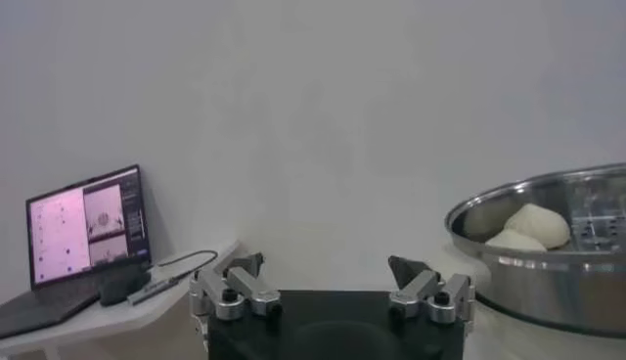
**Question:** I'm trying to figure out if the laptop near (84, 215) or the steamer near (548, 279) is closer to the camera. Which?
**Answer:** That would be the steamer.

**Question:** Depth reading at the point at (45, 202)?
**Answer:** The camera is 0.889m from the point at (45, 202).

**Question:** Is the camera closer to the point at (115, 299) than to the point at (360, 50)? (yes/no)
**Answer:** Yes

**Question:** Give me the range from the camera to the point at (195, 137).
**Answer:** It's about 0.823m away.

